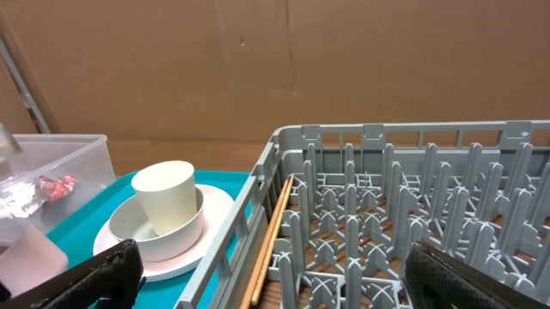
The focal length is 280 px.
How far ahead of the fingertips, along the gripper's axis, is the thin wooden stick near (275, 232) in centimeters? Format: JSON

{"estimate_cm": 20.1}

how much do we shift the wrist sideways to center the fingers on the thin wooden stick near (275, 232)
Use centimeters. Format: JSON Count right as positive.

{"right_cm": 0.2}

